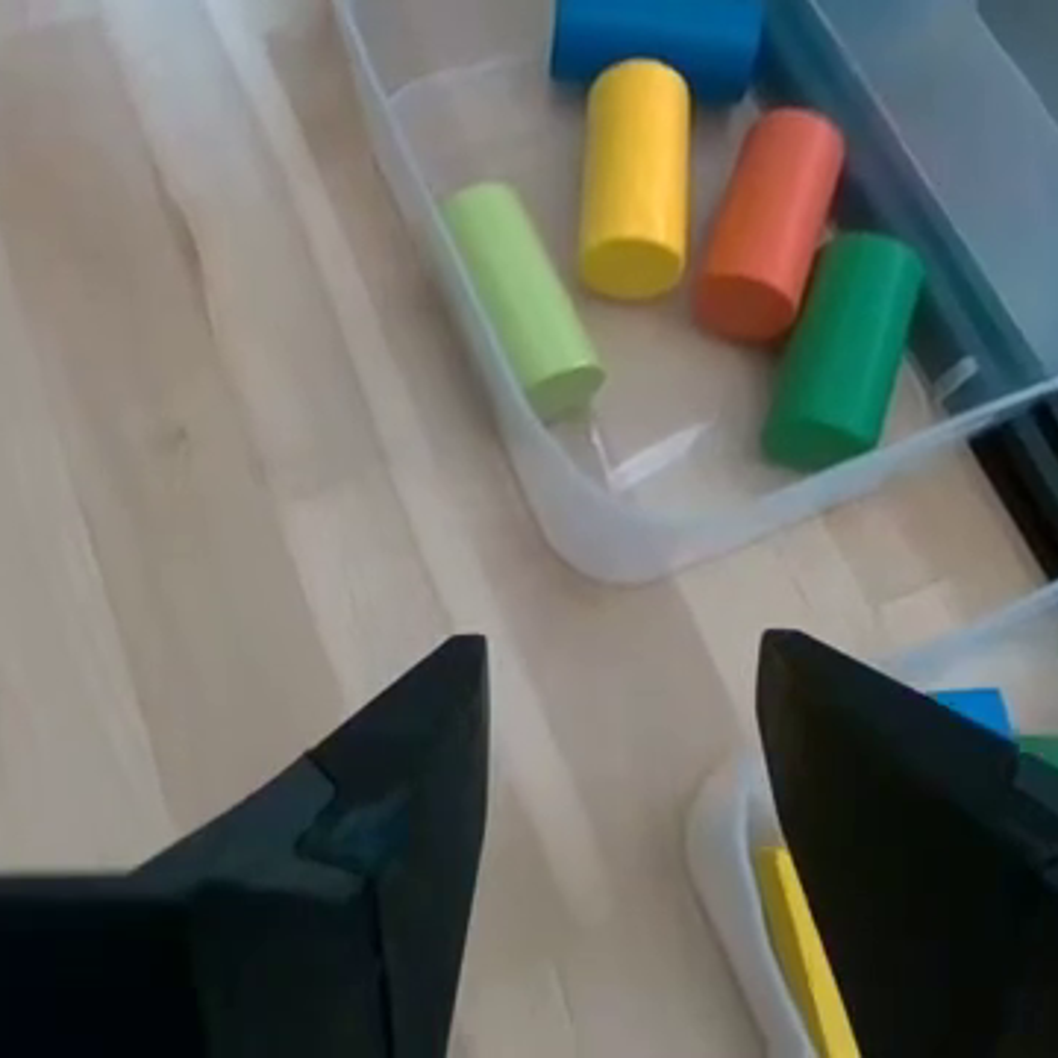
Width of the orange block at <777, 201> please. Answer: 1.1 inches
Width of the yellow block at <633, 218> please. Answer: 1.1 inches
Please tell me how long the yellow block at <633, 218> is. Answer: 2.7 inches
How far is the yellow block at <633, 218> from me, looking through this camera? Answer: 10.3 inches
